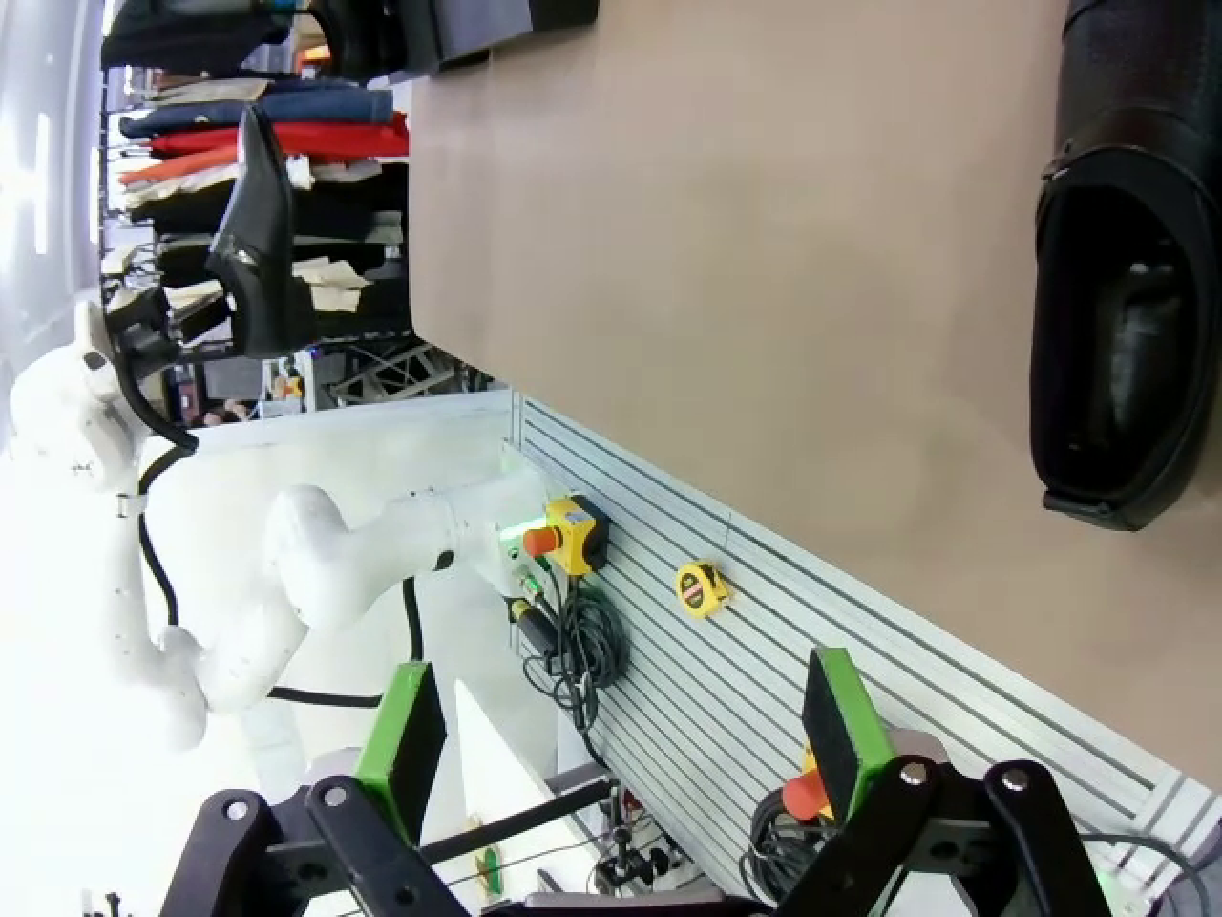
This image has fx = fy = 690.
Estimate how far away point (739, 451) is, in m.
0.471
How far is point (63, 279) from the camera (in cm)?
337.4
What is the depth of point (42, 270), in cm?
324.6
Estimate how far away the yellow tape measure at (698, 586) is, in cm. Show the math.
Real size ≈ 5.7 cm
Opposite edges: (687, 563), (711, 611)
Size in the image = √((711 − 687)² + (611 − 563)²) = 54 px
Depth = focal length × real size ÷ size in the image = 690 × 5.7 ÷ 54 = 72.8 cm
